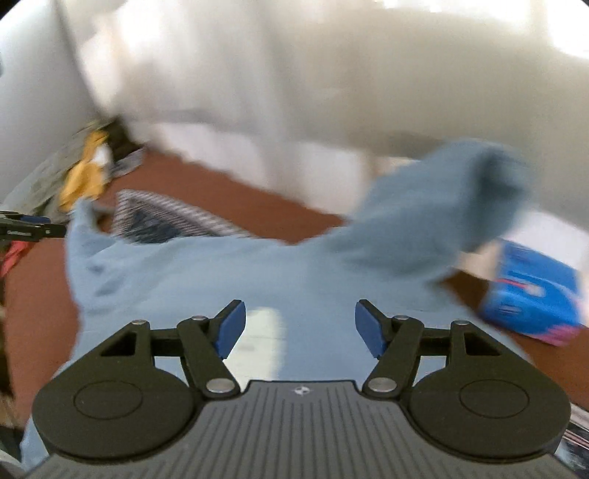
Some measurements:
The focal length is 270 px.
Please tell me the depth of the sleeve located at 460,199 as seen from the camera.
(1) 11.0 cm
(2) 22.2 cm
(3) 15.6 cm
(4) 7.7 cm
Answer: 2
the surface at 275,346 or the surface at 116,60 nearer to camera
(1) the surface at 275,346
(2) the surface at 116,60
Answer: 1
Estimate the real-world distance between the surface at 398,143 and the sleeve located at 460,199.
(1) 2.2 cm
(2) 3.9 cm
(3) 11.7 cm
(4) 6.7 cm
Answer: 3
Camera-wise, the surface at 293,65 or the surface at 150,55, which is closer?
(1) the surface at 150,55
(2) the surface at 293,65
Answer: 2
